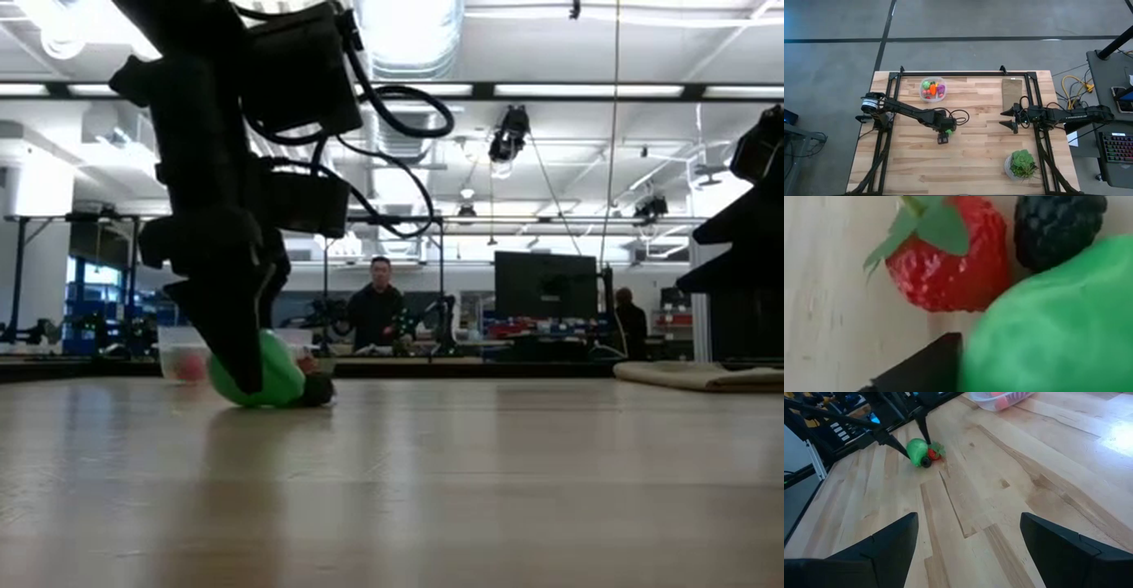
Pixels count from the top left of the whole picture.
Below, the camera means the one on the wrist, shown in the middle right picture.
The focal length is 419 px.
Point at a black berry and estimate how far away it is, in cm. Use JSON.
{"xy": [1057, 213], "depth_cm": 10.1}
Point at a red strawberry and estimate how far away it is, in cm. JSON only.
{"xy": [940, 263], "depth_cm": 10.1}
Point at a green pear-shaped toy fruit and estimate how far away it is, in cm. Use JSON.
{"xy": [1068, 364], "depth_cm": 7.8}
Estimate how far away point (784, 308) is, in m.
0.127
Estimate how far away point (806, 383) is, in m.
0.128
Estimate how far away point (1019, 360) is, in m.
0.080
